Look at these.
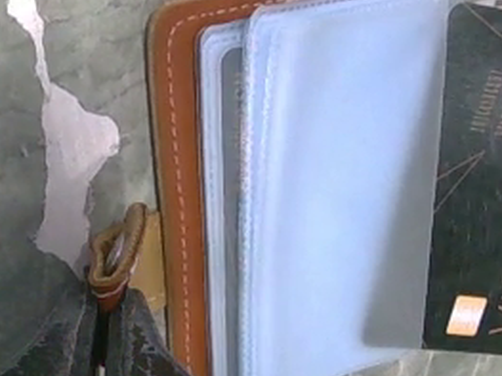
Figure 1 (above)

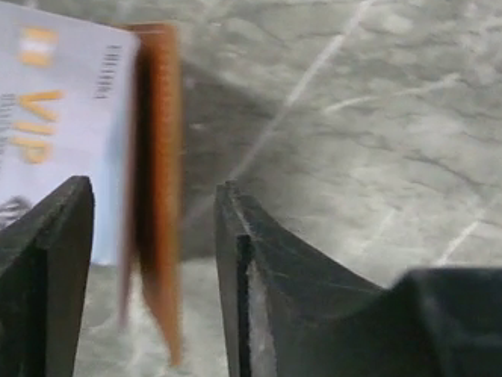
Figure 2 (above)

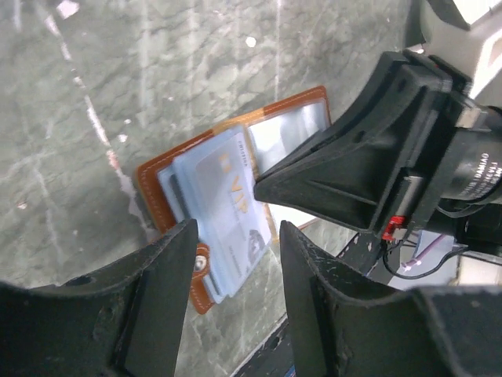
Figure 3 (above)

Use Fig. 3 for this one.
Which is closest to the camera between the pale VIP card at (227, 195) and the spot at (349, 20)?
the pale VIP card at (227, 195)

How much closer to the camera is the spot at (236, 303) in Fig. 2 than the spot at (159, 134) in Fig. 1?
4.4 centimetres

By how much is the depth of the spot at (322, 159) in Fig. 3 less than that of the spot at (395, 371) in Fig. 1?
3.4 centimetres

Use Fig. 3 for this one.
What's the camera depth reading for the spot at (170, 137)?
17.7 centimetres

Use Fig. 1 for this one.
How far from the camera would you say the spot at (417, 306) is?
19.3 centimetres

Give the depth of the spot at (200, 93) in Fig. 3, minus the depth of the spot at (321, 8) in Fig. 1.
3.8 centimetres

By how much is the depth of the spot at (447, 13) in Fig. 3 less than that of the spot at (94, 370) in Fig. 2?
11.8 centimetres

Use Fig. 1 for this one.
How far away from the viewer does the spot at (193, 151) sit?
15.2 centimetres

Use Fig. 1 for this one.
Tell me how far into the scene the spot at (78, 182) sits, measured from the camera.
14.1 centimetres

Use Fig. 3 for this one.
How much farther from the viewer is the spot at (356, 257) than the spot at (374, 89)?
18.3 centimetres

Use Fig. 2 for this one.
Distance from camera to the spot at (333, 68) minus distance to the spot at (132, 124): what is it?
3.8 centimetres

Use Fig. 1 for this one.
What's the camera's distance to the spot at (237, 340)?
16.6 centimetres

